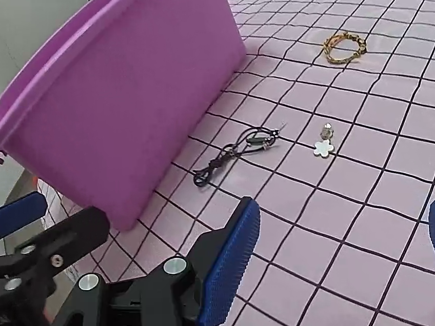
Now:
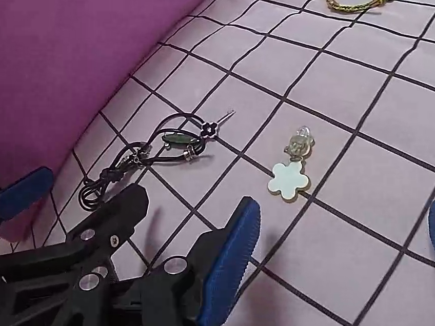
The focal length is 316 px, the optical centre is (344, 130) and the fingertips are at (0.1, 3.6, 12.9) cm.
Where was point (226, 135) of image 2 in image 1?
[285, 135]
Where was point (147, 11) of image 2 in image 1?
[214, 70]
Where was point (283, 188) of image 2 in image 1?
[322, 152]
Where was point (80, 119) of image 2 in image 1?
[174, 143]
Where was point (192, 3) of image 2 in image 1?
[237, 63]
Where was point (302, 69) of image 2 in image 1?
[321, 97]
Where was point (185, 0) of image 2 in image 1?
[233, 62]
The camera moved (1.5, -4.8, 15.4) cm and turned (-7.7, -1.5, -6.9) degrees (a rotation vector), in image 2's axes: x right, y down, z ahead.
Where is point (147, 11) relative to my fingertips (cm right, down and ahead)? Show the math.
Same point in image 1: (214, 70)
Lens distortion: too large to triangulate
Estimated depth: about 20.0 cm
Right of the camera: about -15.5 cm
Down from the camera: about -9.4 cm
Offset = (right, down, depth) - fingertips = (-15.5, -9.4, 20.0) - (0.1, 3.6, 12.9) = (-15.6, -13.0, 7.1) cm
Between the fingers? no
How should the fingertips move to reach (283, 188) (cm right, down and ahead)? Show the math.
Same point in image 1: (322, 152)
Lens distortion: small
Without the rotation = (322, 152) rotated by (7.7, 1.5, 6.9) degrees = (330, 107)
Parallax in y = 107 - 188 = -81 px
Pixels from centre = 107 - 130 = -23 px
Depth = (focal length * move down - pixels from centre * move ahead) / parallax = (316 * (-4.8) - (-23) * 15.4) / (-81) = (-1516.8 - (-354.2)) / (-81) = -1162.6 / (-81) = 14.4 cm
Right of the camera = (x - centre x) * depth / focal length = (283 - 344) * 14.4 / 316 = -2.8 cm
Down from the camera = (y - centre y) * depth / focal length = (188 - 130) * 14.4 / 316 = 2.6 cm
Offset = (right, down, depth) - fingertips = (-2.8, 2.6, 14.4) - (0.1, 3.6, 12.9) = (-2.9, -1.0, 1.5) cm
Between the fingers? no
